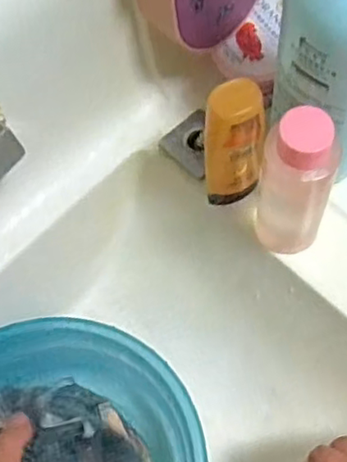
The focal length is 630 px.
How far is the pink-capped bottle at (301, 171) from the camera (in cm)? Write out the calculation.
Edges: (309, 105), (286, 254)
Real size ≈ 11.1 cm
Size in pixels = sqrt((309 - 286)^2 + (254 - 105)^2) = 151 px
Distance from the camera = focal length * real size / size in pixels = 630 * 11.1 / 151 = 46.3 cm
